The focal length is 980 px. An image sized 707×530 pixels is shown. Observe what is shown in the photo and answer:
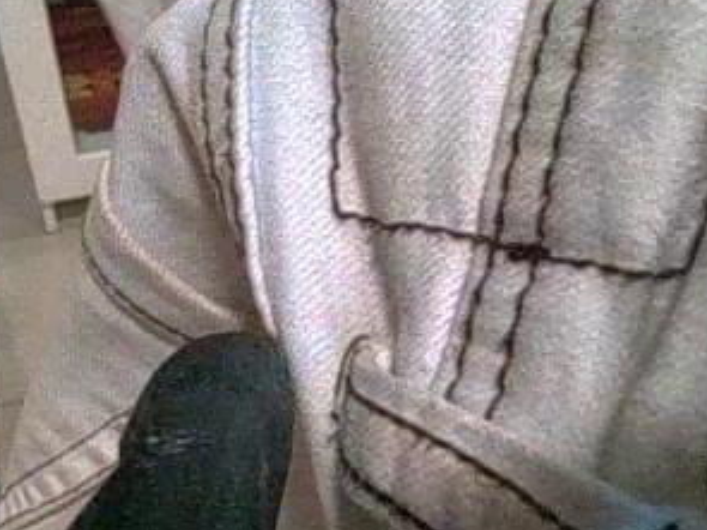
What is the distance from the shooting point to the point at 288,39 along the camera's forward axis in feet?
0.343

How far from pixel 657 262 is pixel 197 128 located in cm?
6.3

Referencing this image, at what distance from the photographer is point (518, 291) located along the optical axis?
0.267 ft

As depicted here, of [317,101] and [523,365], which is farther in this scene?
[317,101]

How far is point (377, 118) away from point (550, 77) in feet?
0.069

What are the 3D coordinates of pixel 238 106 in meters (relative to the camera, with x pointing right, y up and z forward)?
(-0.013, 0.017, 0.108)

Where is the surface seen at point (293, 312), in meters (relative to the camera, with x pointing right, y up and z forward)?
(-0.006, -0.005, 0.100)

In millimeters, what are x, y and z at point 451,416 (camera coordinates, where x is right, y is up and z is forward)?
(8, -13, 81)

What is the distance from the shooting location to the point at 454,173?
0.300 ft

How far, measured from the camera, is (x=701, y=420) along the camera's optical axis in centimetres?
6.3

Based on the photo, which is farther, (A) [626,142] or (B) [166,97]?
(B) [166,97]

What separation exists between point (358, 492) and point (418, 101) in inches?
1.49

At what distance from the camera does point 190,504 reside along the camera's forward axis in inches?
2.72

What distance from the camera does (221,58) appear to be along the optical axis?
112 millimetres

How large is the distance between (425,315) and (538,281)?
1.4cm

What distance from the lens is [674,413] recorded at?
0.064 metres

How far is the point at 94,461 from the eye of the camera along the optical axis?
13.4 cm

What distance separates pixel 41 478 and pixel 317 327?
65 mm

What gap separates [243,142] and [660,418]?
5.8cm

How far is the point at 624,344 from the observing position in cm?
7.0
